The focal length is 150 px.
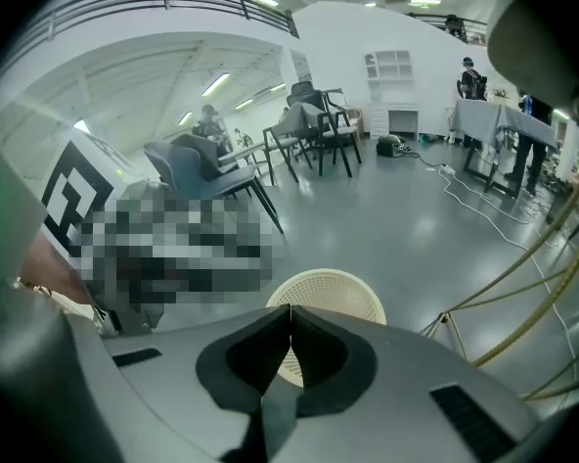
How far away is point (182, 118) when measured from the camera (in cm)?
395.6

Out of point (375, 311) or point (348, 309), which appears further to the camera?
point (348, 309)

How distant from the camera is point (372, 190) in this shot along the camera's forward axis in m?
1.159

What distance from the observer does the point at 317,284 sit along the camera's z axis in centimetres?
40.6

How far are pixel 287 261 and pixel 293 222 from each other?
1.182ft

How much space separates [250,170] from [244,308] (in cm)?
77.6

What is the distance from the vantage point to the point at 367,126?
9.942 feet

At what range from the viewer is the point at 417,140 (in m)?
2.202

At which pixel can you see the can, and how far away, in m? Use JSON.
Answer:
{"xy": [332, 285], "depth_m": 0.397}

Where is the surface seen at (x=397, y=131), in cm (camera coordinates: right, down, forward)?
(262.6, -243.2, 273.0)

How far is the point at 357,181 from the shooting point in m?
1.342

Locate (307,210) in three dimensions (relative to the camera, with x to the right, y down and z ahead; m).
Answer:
(0.144, -0.163, 1.167)

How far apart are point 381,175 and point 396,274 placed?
3.798 ft

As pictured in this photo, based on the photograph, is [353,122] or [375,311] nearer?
[375,311]

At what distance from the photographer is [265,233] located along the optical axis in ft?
3.587

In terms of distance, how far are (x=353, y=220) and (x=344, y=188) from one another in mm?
492

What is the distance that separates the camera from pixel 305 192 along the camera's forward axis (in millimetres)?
1426

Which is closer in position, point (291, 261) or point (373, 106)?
point (291, 261)
